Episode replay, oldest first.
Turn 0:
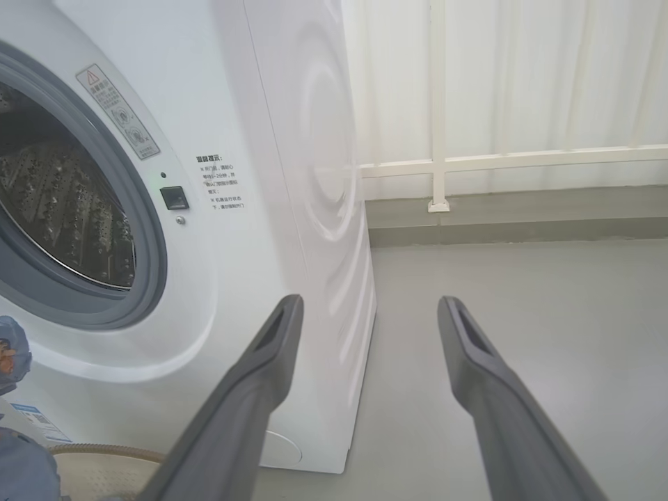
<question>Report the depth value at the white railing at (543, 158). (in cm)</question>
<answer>105.0 centimeters.</answer>
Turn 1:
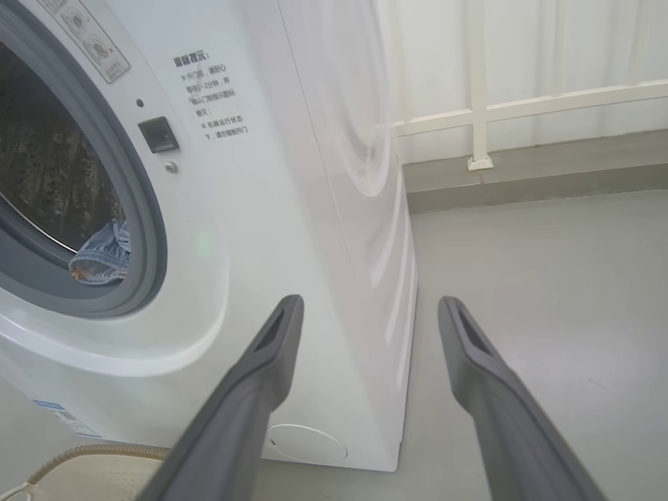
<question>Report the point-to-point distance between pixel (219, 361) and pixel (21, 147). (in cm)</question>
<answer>38.5 centimeters.</answer>
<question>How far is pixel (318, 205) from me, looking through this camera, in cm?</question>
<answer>24.9 centimeters.</answer>
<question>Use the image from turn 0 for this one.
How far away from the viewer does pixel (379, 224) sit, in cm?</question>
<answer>114.8 centimeters.</answer>
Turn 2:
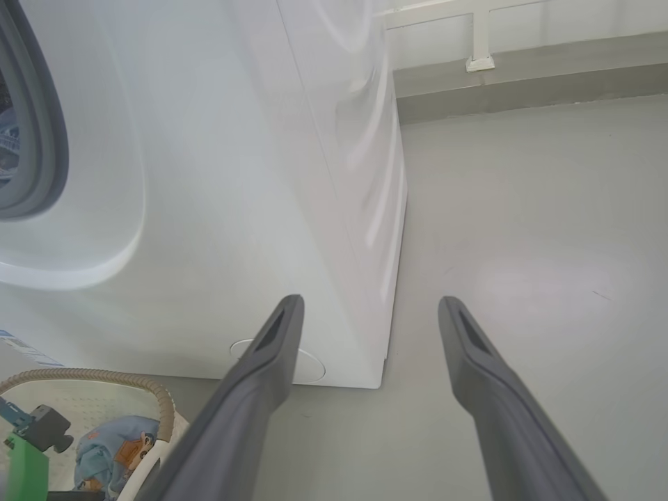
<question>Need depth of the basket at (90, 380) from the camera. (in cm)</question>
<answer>37.5 centimeters.</answer>
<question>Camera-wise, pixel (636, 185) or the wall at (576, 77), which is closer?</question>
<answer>Pixel (636, 185).</answer>
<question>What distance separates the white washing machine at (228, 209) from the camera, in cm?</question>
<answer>23.2 centimeters.</answer>
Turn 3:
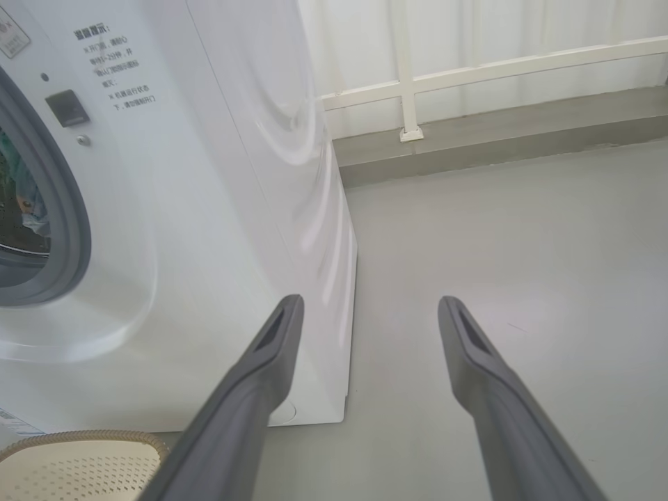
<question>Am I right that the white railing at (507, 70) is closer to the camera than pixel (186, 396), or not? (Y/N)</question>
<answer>N.</answer>
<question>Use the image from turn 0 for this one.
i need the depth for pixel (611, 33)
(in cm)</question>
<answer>89.3 centimeters.</answer>
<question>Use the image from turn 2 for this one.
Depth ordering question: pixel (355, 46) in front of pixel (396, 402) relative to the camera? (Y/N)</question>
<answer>Y.</answer>
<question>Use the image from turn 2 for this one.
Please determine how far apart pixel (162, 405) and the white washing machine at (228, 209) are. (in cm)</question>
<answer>20.4 centimeters.</answer>
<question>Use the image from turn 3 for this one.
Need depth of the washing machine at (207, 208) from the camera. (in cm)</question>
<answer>26.5 centimeters.</answer>
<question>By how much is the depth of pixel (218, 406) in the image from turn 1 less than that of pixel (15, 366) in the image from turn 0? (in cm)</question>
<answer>26.2 centimeters.</answer>
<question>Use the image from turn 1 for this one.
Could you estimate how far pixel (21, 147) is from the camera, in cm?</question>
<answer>45.9 centimeters.</answer>
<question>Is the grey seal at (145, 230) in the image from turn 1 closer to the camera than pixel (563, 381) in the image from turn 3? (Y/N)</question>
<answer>Y.</answer>
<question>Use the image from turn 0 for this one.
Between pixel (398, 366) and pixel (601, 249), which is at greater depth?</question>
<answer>Pixel (601, 249).</answer>
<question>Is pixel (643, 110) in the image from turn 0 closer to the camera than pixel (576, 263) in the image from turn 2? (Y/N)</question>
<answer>N.</answer>
